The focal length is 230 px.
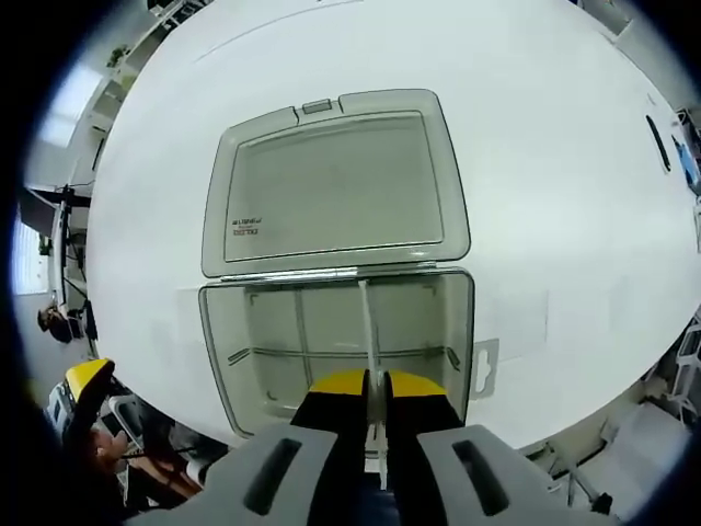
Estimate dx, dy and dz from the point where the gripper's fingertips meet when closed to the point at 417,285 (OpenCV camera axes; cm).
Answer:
(2.1, -4.2, 2.4)

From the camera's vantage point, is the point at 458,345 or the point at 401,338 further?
the point at 401,338

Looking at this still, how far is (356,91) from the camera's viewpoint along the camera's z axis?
0.506 ft

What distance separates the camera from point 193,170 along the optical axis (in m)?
0.171

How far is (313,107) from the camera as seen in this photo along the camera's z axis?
5.11 inches

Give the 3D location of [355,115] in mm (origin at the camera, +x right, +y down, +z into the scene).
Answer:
(-9, -103, 134)

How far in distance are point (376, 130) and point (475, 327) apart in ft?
0.498

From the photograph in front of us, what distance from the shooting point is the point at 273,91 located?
16.2cm

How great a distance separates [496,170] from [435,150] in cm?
6.0

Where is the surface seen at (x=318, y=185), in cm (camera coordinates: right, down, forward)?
(-3.2, -5.1, 13.8)

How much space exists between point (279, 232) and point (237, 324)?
81 mm

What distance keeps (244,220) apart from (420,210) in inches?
4.48

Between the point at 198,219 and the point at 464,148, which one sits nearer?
the point at 464,148

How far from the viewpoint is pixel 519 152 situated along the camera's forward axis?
141 mm

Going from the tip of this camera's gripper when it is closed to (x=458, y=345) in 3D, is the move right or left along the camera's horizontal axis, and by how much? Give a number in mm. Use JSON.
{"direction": "right", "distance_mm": 42}

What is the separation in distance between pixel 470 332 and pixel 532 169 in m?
0.144

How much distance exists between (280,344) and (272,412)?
7.4 centimetres

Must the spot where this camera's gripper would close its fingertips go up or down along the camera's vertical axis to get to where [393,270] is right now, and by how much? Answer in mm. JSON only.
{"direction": "up", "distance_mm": 53}

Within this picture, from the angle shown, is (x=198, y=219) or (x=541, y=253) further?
(x=198, y=219)

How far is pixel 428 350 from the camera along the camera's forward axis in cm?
15.0

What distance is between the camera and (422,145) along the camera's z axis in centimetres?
12.8

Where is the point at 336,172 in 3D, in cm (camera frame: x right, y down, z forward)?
(-2.1, -6.0, 13.8)

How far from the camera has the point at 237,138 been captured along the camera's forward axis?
137mm

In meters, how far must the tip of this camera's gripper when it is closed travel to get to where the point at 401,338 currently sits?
0.028

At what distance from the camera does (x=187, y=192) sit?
171 mm
